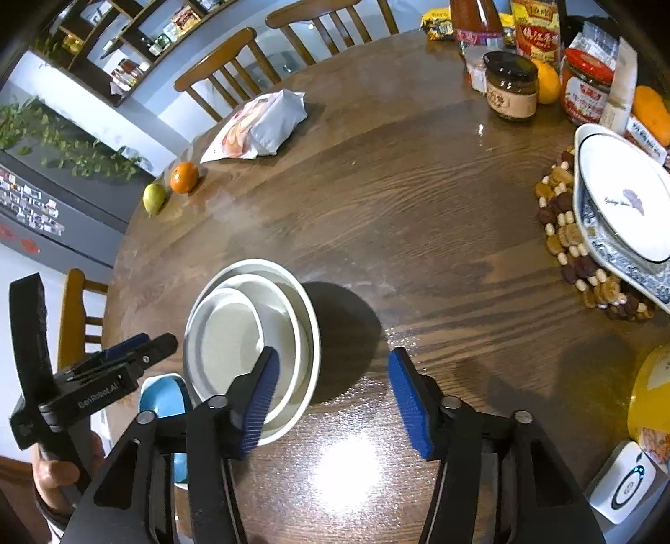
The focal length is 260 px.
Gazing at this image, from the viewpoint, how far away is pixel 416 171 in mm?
223

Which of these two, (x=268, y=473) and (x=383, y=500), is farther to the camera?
(x=268, y=473)

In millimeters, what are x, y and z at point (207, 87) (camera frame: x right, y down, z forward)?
(-643, -1024, 917)

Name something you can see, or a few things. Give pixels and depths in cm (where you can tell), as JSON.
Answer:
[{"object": "white plate", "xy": [620, 197]}, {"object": "blue bowl", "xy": [161, 398], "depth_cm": 26.7}]

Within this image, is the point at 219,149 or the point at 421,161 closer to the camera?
the point at 421,161

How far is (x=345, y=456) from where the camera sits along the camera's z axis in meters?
0.17

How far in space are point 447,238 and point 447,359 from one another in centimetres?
9.5

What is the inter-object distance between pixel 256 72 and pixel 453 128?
49.01 inches

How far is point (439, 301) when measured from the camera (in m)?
0.18

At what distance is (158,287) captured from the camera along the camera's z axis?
0.37 meters

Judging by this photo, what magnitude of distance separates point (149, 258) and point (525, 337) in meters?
0.58

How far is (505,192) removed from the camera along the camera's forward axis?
179mm

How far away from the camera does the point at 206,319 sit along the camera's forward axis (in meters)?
0.19

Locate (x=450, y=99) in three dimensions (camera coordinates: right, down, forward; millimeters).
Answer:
(144, -228, 231)

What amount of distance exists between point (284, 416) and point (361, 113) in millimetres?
345

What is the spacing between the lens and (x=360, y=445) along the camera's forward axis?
0.17 meters

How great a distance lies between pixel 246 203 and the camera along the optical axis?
317 mm
